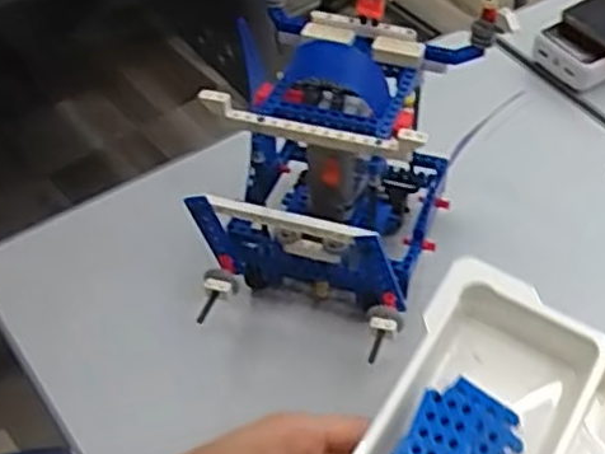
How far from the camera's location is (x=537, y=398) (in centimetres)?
39.6

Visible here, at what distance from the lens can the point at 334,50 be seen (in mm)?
472

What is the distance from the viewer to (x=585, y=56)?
2.186 feet

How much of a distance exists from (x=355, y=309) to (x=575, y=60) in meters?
0.316

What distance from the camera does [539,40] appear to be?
0.682m

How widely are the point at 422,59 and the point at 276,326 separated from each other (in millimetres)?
208

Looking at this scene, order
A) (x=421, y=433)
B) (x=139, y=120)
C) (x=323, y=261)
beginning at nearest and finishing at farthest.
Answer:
(x=421, y=433) < (x=323, y=261) < (x=139, y=120)

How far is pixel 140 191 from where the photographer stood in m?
0.627

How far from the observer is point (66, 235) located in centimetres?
61.3

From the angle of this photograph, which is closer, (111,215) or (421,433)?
(421,433)

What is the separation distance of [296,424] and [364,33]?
268 mm

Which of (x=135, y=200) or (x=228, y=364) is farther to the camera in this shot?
(x=135, y=200)

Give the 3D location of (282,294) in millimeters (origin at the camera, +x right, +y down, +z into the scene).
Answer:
(-13, 49, 564)

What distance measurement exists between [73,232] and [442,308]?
32.5 cm

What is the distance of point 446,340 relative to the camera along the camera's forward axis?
42.1 cm

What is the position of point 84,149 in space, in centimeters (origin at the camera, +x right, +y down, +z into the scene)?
(-42.3, -14.9, 163.0)

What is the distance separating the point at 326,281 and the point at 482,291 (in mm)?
152

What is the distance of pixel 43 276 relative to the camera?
603 millimetres

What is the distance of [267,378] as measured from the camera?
0.534 m

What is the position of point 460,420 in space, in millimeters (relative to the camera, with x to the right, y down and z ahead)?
(80, 98, 378)

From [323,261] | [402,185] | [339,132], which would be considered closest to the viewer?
[339,132]

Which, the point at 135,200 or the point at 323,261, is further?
the point at 135,200

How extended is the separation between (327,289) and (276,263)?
0.133ft
